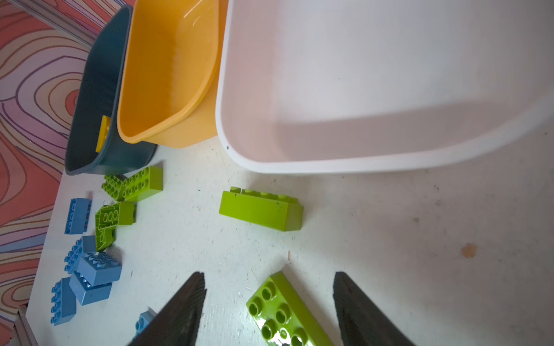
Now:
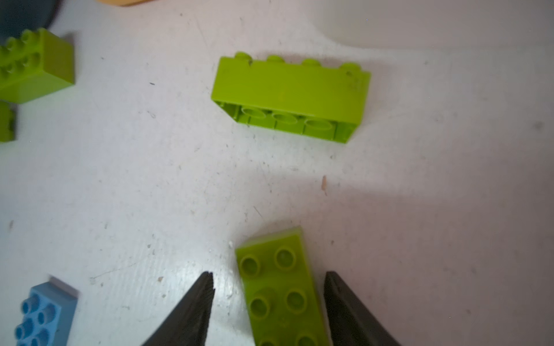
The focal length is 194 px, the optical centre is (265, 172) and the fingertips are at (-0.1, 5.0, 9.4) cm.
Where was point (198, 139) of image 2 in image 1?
[221, 224]
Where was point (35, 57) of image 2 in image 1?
[146, 181]
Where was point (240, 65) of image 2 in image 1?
[231, 196]
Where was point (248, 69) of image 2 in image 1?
[234, 199]
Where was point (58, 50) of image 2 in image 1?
[156, 175]
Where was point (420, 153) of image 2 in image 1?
[343, 237]
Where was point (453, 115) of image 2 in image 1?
[362, 212]
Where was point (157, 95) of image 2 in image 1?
[201, 197]
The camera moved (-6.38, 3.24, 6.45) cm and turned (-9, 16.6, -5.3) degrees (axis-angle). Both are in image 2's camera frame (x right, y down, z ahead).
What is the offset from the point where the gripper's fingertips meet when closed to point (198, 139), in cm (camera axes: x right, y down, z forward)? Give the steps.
Same point in image 1: (221, 224)
Lens distortion: small, but non-square pixels can throw off triangulation
Estimated depth ≈ 12.2 cm
Right of the camera ≈ -4.2 cm
Down from the camera ≈ -1.9 cm
From the fingertips = (right, down, depth) − fingertips = (-4.2, -1.9, 12.2) − (-0.1, 5.0, 9.4) = (-4.1, -6.9, 2.8) cm
Would the fingertips close on that exact spot? no
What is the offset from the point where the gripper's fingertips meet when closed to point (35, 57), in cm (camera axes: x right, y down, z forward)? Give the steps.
Same point in image 1: (146, 181)
Lens distortion: small, but non-square pixels can throw off triangulation
Estimated depth ≈ 13.7 cm
Right of the camera ≈ -16.3 cm
Down from the camera ≈ -7.7 cm
From the fingertips = (right, down, depth) − fingertips = (-16.3, -7.7, 13.7) − (-0.1, 5.0, 9.4) = (-16.2, -12.7, 4.3) cm
Would the fingertips close on that exact spot? no
